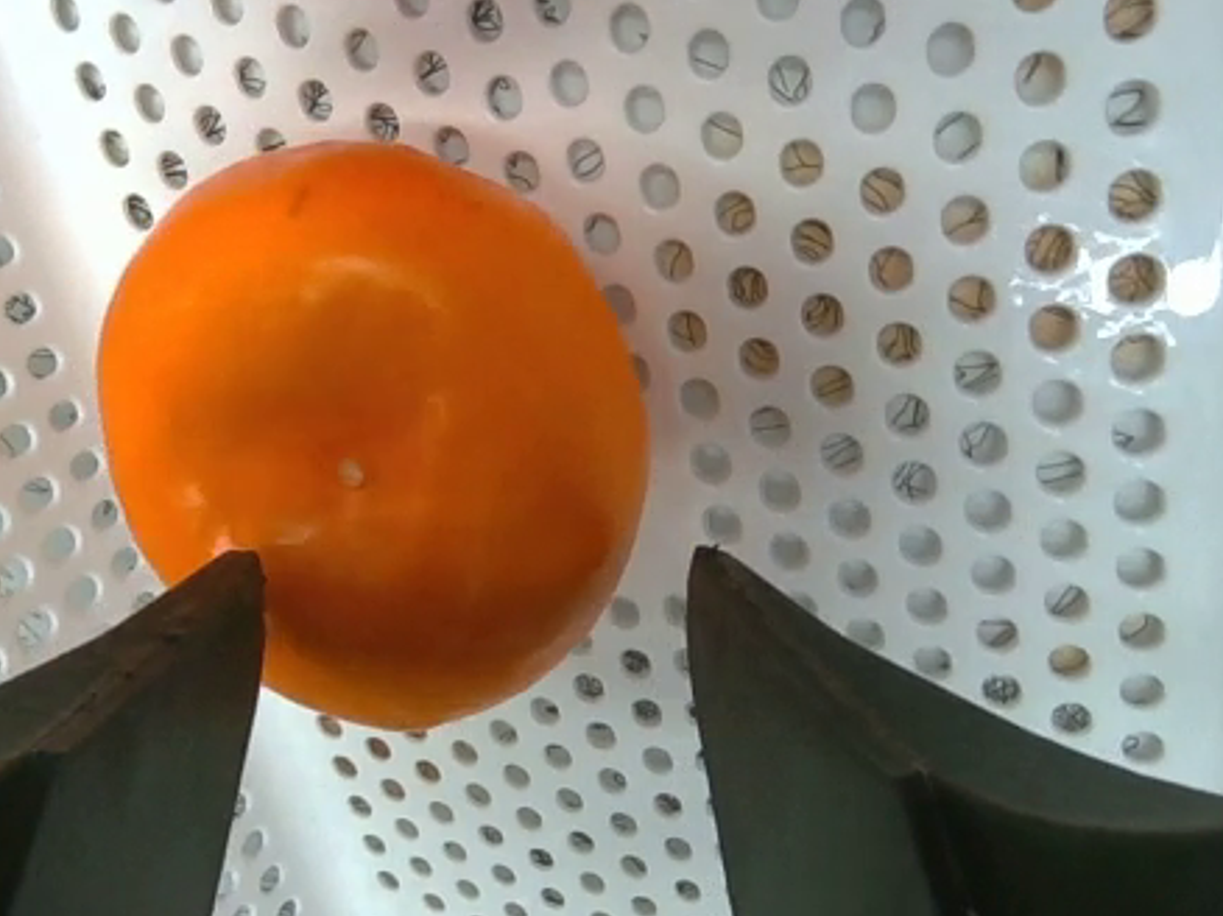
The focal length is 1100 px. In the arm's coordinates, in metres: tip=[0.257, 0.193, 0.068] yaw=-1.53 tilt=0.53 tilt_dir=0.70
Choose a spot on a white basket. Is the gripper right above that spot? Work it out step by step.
White basket: pixel (1020, 397)
Going straight down, the gripper lands at: (473, 578)
Error right in the picture ≈ 0.070 m
Error up in the picture ≈ 0.015 m
Picture right, in the arm's axes = (cos(yaw), sin(yaw)) = (cos(-1.53), sin(-1.53)) = (0.041, -0.999)
Picture up, in the arm's axes = (-sin(yaw), cos(yaw)) = (0.999, 0.041)
Move = error right × picture right + error up × picture up = 0.070 × (0.041, -0.999) + 0.015 × (0.999, 0.041) = (0.018, -0.069) m
Target = tip + move = (0.257, 0.193) + (0.018, -0.069) = (0.275, 0.124) m
Length of the move = √(0.018² + (-0.069)²) = 0.071 m
Lined up (within 0.02 m)? 0.071 ≥ 0.02, so no
